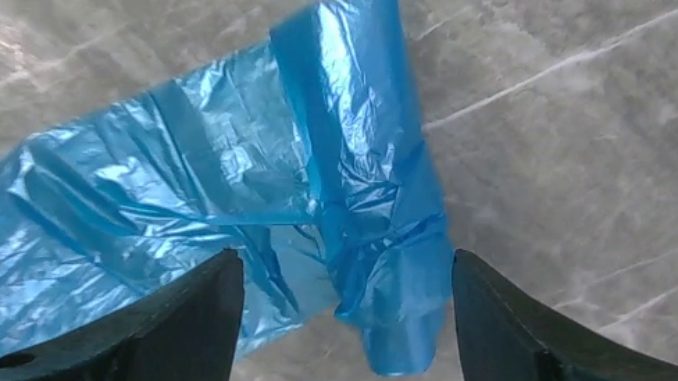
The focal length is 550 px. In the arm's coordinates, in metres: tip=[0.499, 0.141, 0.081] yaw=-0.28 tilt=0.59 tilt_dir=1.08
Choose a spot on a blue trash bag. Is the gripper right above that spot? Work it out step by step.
Blue trash bag: pixel (281, 153)
Where the gripper would land: (337, 232)
Offset right in the picture ≈ -0.017 m
Offset up in the picture ≈ 0.019 m
Picture right, in the arm's axes = (cos(yaw), sin(yaw)) = (cos(-0.28), sin(-0.28)) = (0.961, -0.276)
Picture up, in the arm's axes = (-sin(yaw), cos(yaw)) = (0.276, 0.961)
Move = offset right × picture right + offset up × picture up = -0.017 × (0.961, -0.276) + 0.019 × (0.276, 0.961) = (-0.011, 0.023) m
Target = tip + move = (0.499, 0.141) + (-0.011, 0.023) = (0.488, 0.164) m
Length of the move = √((-0.011)² + 0.023²) = 0.025 m
Lined up (within 0.02 m)? 0.025 ≥ 0.02, so no
